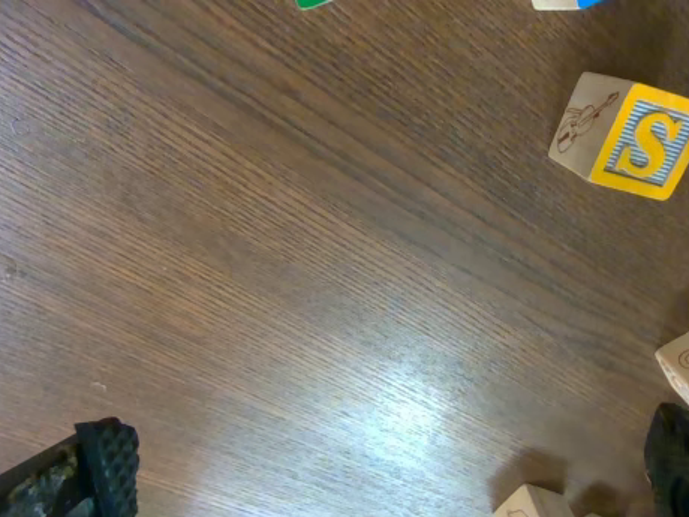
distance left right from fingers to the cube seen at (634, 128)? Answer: Something like 7.7 centimeters right.
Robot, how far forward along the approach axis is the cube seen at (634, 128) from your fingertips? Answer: That'd be 7.6 centimeters.
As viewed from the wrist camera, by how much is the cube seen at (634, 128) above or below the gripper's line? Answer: You need 4.7 centimeters up.
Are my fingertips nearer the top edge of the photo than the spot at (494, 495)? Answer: Yes.
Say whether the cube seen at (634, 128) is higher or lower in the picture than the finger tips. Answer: The cube seen at (634, 128) is higher in the picture.
